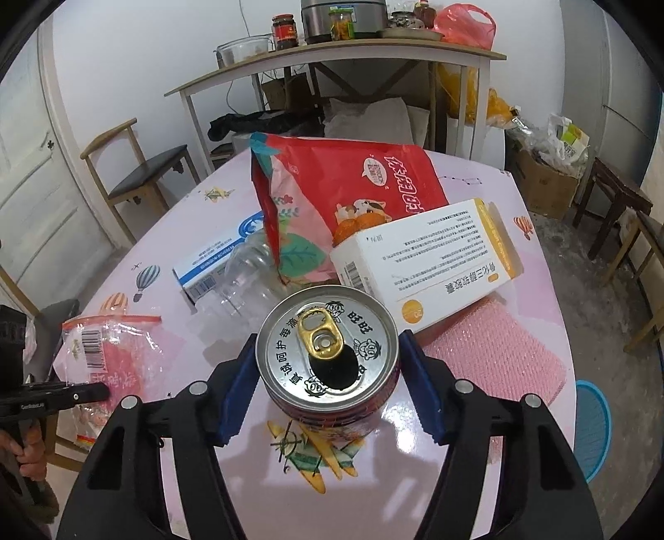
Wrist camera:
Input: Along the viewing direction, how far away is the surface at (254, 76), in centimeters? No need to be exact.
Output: Roughly 109 cm.
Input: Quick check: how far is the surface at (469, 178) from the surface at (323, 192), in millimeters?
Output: Roughly 296 mm.
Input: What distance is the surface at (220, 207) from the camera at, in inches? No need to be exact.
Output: Roughly 15 in.
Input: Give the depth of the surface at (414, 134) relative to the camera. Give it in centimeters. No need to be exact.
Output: Roughly 111 cm.
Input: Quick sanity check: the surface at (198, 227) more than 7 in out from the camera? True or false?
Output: True.
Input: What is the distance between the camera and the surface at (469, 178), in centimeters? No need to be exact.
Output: Roughly 36 cm.
